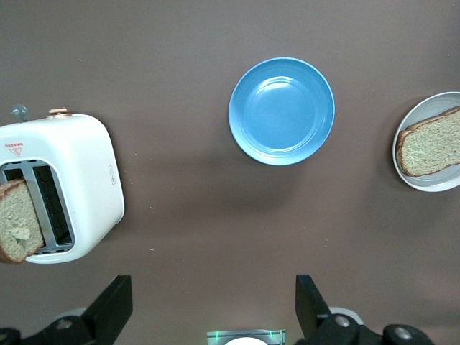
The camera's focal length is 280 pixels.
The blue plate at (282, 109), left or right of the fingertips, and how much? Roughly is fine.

Right: 11 cm.

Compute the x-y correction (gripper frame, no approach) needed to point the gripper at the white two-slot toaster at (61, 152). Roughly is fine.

Left: 24 cm, up: 7 cm.

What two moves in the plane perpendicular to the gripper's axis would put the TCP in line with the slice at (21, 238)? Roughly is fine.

Left: 29 cm, down: 5 cm.

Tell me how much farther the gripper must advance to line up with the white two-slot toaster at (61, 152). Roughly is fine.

24 cm.

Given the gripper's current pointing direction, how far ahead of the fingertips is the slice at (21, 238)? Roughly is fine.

22 cm.

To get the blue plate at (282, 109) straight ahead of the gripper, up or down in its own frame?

Up.

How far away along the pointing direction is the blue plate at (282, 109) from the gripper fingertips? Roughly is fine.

39 cm.

